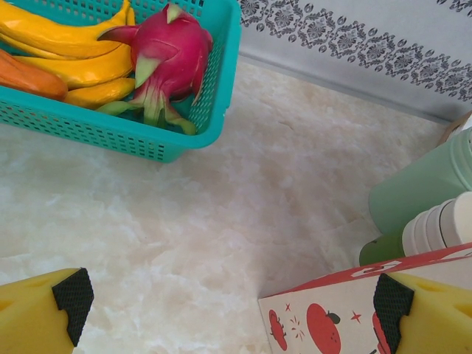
> If a box is put right beside the dragon fruit located at x=171, y=47 on its left-hand side in the picture, is it horizontally closer to the green cup located at x=387, y=247 than the dragon fruit located at x=171, y=47 is?
no
> If the green cup located at x=387, y=247 is struck on the side facing away from the dragon fruit located at x=171, y=47, which way does it get knocked from the camera's view, right or left?
left
> If fog creeps into the image from the bottom edge, which of the dragon fruit located at x=171, y=47 or the green cup located at x=387, y=247 is swallowed first?
the green cup
